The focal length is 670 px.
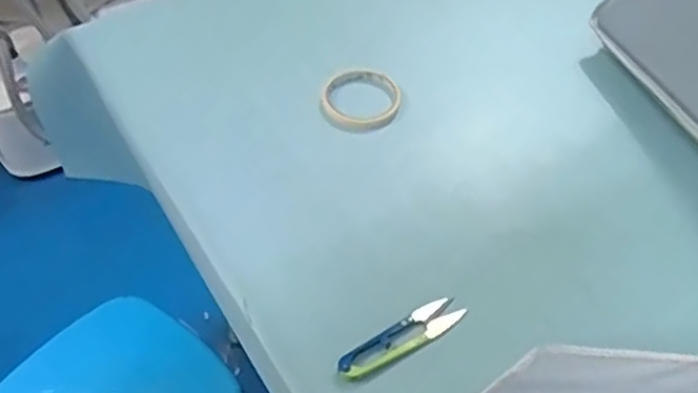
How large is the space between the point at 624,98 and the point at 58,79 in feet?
2.426

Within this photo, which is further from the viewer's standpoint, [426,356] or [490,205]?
[490,205]

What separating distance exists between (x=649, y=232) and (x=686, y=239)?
0.110 ft

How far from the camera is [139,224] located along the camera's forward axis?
139.9 centimetres

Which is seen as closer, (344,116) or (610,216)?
(610,216)

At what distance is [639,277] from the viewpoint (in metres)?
0.607

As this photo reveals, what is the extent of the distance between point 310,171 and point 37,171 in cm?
120.3

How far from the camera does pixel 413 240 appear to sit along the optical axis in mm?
635

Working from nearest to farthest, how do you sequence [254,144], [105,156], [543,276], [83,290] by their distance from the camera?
1. [543,276]
2. [254,144]
3. [105,156]
4. [83,290]

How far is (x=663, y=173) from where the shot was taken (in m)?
0.697

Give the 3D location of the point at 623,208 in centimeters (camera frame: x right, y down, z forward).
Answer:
(27.1, 1.2, 66.5)

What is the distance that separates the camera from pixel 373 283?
59.6cm

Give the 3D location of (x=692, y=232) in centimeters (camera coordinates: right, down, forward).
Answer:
(32.6, 3.5, 64.3)

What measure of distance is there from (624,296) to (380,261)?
218 mm

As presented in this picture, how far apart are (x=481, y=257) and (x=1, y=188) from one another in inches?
55.94

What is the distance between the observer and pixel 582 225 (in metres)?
0.648

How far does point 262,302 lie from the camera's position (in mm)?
575

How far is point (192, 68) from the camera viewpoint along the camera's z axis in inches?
29.50

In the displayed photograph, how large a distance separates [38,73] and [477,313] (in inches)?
28.00

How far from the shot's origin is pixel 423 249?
0.625 m

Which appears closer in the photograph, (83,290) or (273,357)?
(273,357)

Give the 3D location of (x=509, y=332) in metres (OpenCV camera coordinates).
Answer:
(0.134, 0.114, 0.561)

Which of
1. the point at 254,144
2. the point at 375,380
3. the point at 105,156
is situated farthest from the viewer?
the point at 105,156
